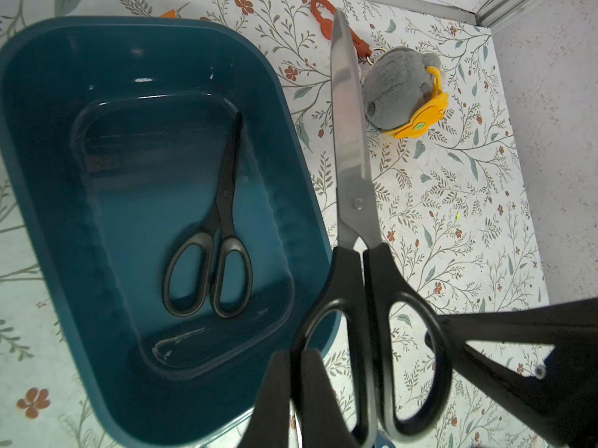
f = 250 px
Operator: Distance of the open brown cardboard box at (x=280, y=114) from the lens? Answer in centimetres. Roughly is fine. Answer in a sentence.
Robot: I can't spot any open brown cardboard box.
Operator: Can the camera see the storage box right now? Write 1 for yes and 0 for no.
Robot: 1
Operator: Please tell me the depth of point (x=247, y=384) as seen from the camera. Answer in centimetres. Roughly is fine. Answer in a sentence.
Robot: Point (x=247, y=384) has a depth from the camera of 18 centimeters.
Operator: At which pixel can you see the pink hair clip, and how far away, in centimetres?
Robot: I can't answer that: there isn't a pink hair clip in the photo.
